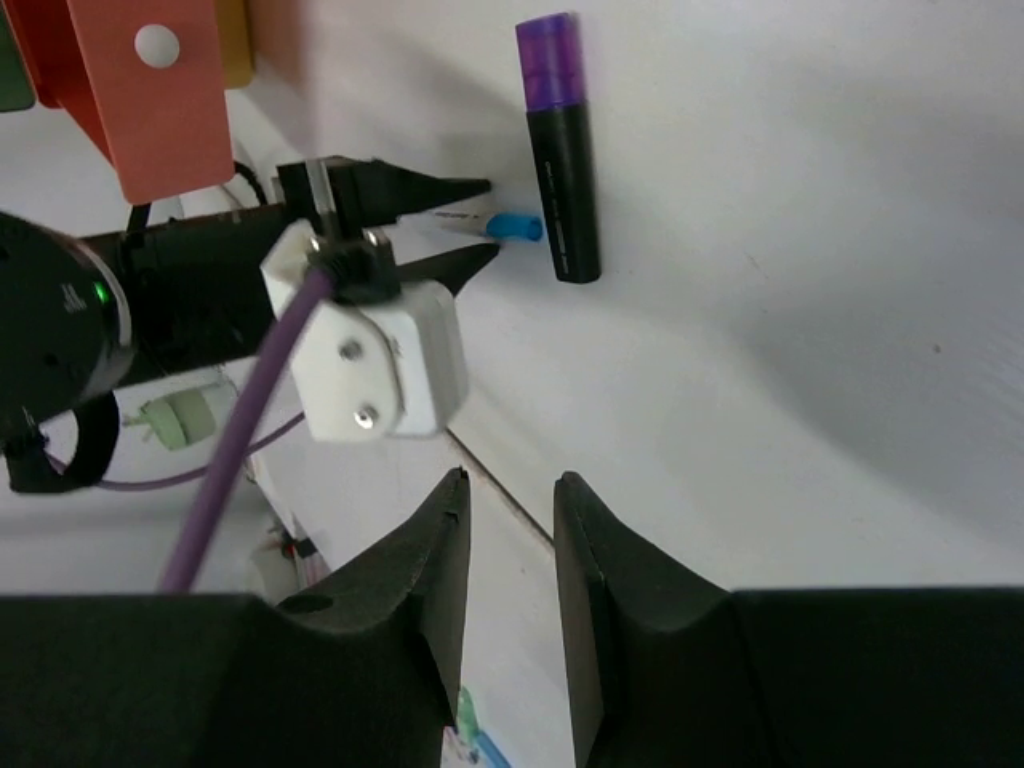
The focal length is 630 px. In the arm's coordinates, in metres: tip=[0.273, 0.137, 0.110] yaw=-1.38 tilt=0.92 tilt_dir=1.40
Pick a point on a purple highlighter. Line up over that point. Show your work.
Purple highlighter: pixel (549, 40)
Spot straight below the gripper: (794, 330)
Error right in the picture ~ -0.114 m
Error up in the picture ~ 0.083 m
Picture right, in the arm's axes = (cos(yaw), sin(yaw)) = (cos(-1.38), sin(-1.38)) = (0.190, -0.982)
Picture up, in the arm's axes = (-sin(yaw), cos(yaw)) = (0.982, 0.190)
Move = error right * picture right + error up * picture up = -0.114 * (0.190, -0.982) + 0.083 * (0.982, 0.190) = (0.060, 0.128) m
Target = tip + move = (0.273, 0.137) + (0.060, 0.128) = (0.333, 0.265) m
Distance to move = sqrt(0.060**2 + 0.128**2) = 0.141 m
Already lined up (within 0.02 m)? 0.141 >= 0.02, so no
